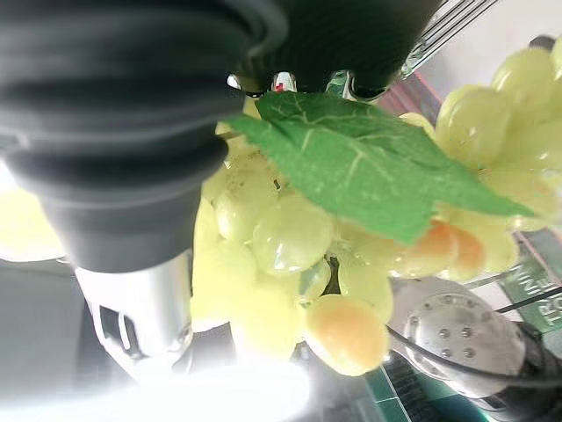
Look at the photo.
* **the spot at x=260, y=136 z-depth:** 8cm.
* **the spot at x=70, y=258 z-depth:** 7cm.
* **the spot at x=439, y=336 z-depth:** 20cm.
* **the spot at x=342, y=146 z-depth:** 8cm.
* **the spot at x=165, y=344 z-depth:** 9cm.
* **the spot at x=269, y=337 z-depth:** 11cm.
